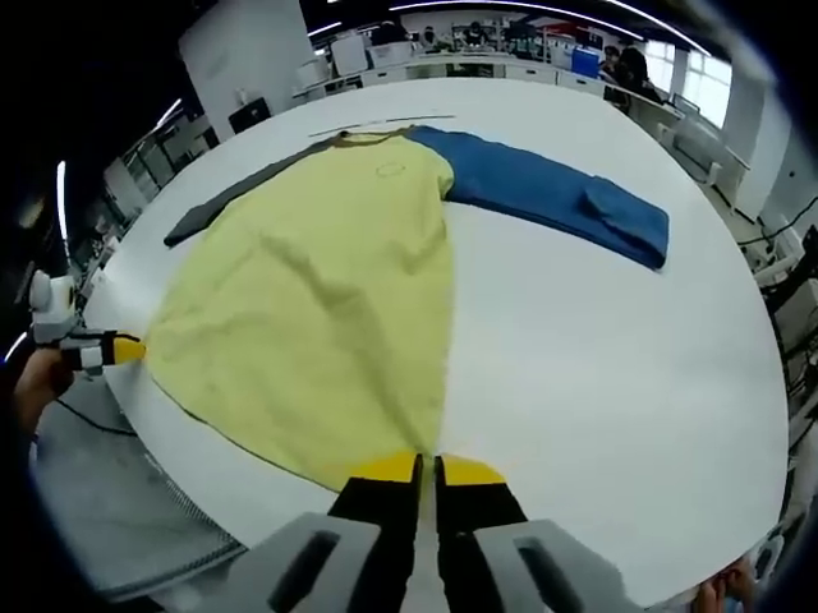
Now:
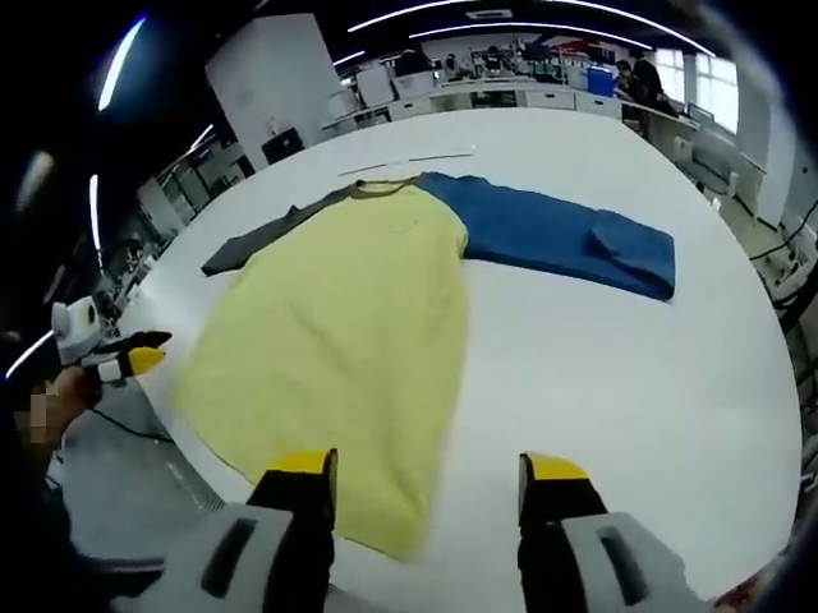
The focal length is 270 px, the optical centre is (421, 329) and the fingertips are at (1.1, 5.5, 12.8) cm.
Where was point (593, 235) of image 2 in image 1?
[587, 197]
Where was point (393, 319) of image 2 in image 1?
[379, 254]
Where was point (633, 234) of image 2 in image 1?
[627, 203]
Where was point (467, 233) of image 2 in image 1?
[453, 178]
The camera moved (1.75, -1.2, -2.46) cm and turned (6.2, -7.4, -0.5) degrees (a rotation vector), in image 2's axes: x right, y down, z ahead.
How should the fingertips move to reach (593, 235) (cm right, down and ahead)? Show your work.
Same point in image 1: (587, 197)
Lens distortion: too large to triangulate
Depth by eye ≈ 21.0 cm
Right of the camera ≈ 16.5 cm
Down from the camera ≈ -9.1 cm
From the fingertips = (right, down, depth) - fingertips = (16.5, -9.1, 21.0) - (1.1, 5.5, 12.8) = (15.4, -14.6, 8.2) cm
Is that point where the fingertips would close? no
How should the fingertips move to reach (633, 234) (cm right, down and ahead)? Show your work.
Same point in image 1: (627, 203)
Lens distortion: too large to triangulate
Depth by eye ≈ 20.0 cm
Right of the camera ≈ 21.5 cm
Down from the camera ≈ -9.7 cm
From the fingertips = (right, down, depth) - fingertips = (21.5, -9.7, 20.0) - (1.1, 5.5, 12.8) = (20.4, -15.2, 7.2) cm
Is that point where the fingertips would close? no
